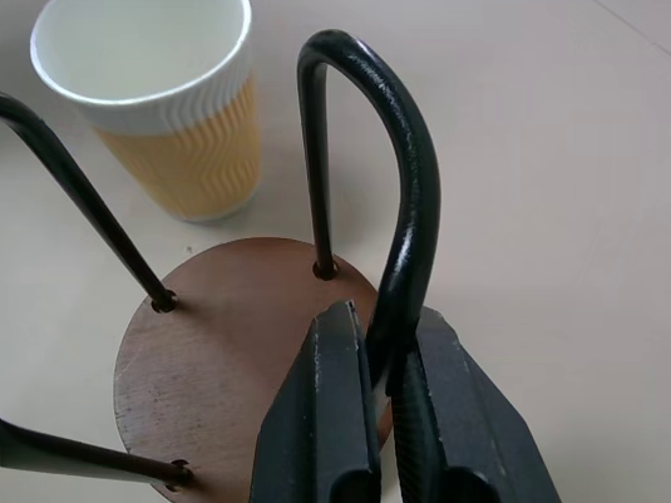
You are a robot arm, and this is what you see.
Question: Taking 1 inch as the threshold, is the spot at (410, 112) beyond it from the camera? Return a boolean.
Answer: true

Question: Give me the depth of the spot at (374, 348).
Answer: 3.1 inches, roughly.

Question: Is the spot at (246, 389) more than 4 inches from where the picture was taken? Return a boolean.
Answer: true

Question: For this photo, is the spot at (174, 364) or the spot at (508, 465) closer to the camera?
Answer: Closer: the spot at (508, 465)

Question: How far away from the viewer does the spot at (398, 141) sit?
Answer: About 3.1 inches.

Question: Between the spot at (174, 364) and the spot at (374, 348), what's the distance?
Answer: About 5.0 inches apart.

Question: How far back from the lens is the spot at (350, 44)?
Answer: Maybe 3.3 inches.

Question: Give an estimate of the distance between the spot at (246, 389) and the spot at (398, 141).
Answer: Around 5.0 inches.

